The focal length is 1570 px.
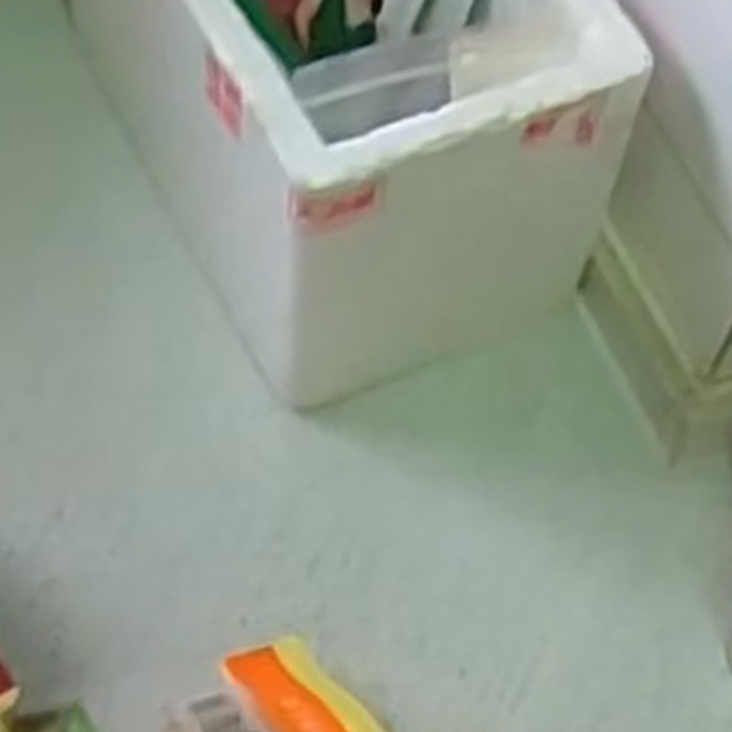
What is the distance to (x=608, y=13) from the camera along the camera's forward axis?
600 millimetres

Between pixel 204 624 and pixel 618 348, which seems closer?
pixel 204 624

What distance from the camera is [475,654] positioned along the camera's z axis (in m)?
0.632

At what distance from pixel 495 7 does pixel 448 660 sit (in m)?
0.264

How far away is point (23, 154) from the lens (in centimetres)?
76.4

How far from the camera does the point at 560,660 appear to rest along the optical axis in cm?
62.8

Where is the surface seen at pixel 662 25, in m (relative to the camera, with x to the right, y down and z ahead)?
(0.112, -0.129, 0.611)

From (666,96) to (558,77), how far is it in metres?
0.053

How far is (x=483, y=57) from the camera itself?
1.981ft

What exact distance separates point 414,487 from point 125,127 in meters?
0.232

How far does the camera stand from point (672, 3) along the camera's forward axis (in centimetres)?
60.4

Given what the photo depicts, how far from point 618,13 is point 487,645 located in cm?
25.1

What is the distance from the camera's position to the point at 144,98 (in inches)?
29.19

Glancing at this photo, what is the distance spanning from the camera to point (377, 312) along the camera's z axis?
68.5cm

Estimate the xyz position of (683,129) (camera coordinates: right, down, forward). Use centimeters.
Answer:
(12.1, -9.0, 61.6)

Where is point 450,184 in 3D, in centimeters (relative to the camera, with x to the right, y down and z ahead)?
(3.6, -7.9, 69.0)

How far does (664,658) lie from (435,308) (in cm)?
18.0

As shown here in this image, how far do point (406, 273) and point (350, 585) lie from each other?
14.0 cm

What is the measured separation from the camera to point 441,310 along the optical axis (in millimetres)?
699
